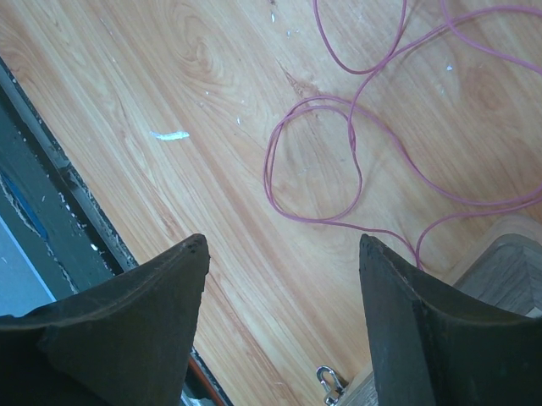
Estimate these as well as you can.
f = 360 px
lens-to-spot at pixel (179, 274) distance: 12 cm.
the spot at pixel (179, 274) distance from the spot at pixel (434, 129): 11 cm.
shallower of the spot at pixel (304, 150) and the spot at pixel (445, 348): The spot at pixel (445, 348).
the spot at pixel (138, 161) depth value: 26 cm.
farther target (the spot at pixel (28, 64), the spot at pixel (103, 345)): The spot at pixel (28, 64).
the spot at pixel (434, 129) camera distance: 14 cm.
